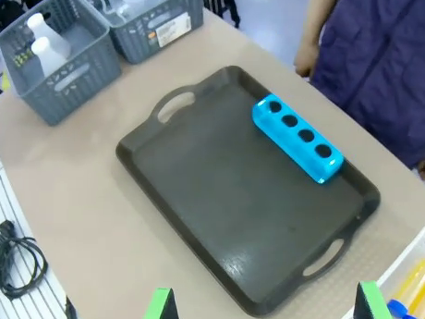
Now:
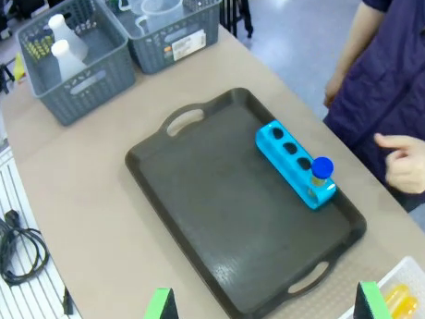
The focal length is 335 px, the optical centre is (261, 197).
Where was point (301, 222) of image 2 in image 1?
[310, 199]
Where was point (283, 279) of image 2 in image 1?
[296, 263]
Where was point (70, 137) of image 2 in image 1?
[58, 136]
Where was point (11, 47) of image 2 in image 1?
out of view
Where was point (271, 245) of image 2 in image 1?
[279, 226]
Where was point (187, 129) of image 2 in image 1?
[178, 114]
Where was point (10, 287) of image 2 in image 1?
[11, 300]
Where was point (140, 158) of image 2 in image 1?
[132, 149]
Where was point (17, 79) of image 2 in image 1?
[4, 90]
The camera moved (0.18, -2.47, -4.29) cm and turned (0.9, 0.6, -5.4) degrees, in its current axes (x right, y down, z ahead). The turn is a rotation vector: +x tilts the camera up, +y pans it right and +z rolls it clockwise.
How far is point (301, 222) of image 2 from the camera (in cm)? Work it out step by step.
In image 1: (310, 199)
Lens distortion: small
Corrected for the turn = (310, 199) rotated by (-0.9, -0.6, 5.4) degrees = (306, 209)
Shift in y = 209 - 222 = -13 px
Pixels from centre = 209 - 197 = 12 px
Depth = (focal length * move down - pixels from centre * move ahead) / shift = (335 * (-2.47) - 12 * (-4.29)) / (-13) = (-827.45 - (-51.48)) / (-13) = -775.97 / (-13) = 59.7 cm
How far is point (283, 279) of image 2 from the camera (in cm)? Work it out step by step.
In image 1: (296, 263)
Lens distortion: small
Corrected for the turn = (296, 263) rotated by (-0.9, -0.6, 5.4) degrees = (286, 271)
Shift in y = 271 - 279 = -8 px, too small to triangulate
Depth by eye ~ 55.1 cm
